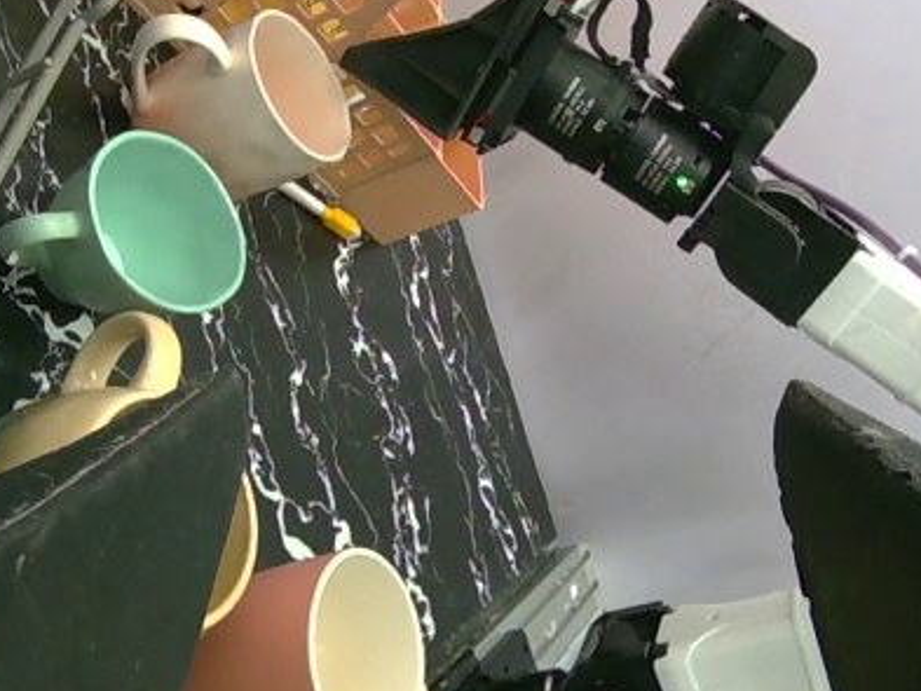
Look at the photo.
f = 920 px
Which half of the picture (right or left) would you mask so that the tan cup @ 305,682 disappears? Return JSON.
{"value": "left"}
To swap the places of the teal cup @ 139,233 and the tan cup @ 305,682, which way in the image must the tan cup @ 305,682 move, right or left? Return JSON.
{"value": "left"}
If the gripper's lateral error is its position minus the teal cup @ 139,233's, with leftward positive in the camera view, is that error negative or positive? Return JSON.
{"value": "negative"}
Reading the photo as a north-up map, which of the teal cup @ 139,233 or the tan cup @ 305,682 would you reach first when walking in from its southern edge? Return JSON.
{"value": "the tan cup"}
